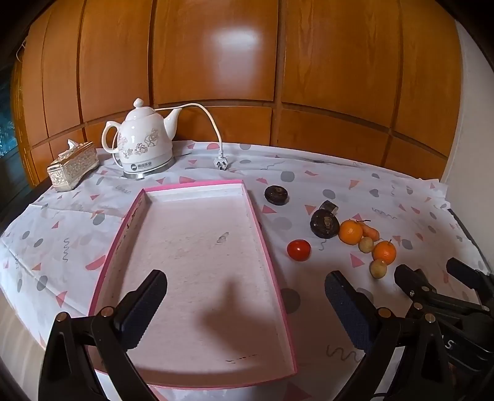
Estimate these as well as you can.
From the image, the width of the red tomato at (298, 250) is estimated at 3.2cm.
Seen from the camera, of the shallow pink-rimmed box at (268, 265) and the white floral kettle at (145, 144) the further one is the white floral kettle.
